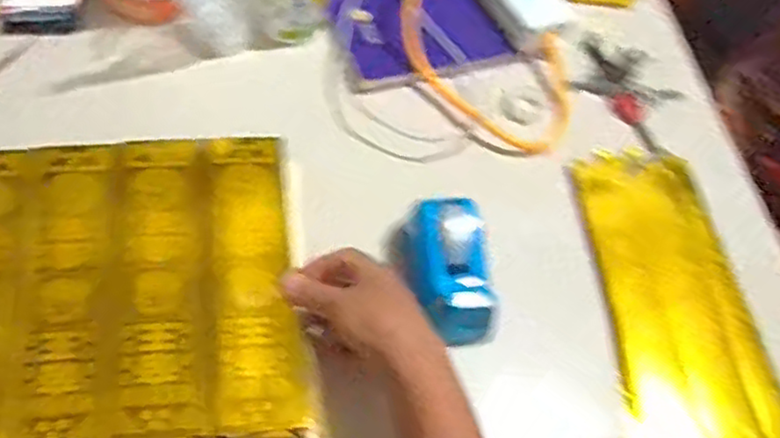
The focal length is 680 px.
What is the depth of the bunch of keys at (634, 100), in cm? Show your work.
Endpoints: (583, 33), (662, 152)
True size ~ 14.1 cm
Apparent size = sqrt((662 - 583)**2 + (152 - 33)**2) = 143 px
Distance = focal length * true size / apparent size = 680 * 14.1 / 143 = 67.0 cm
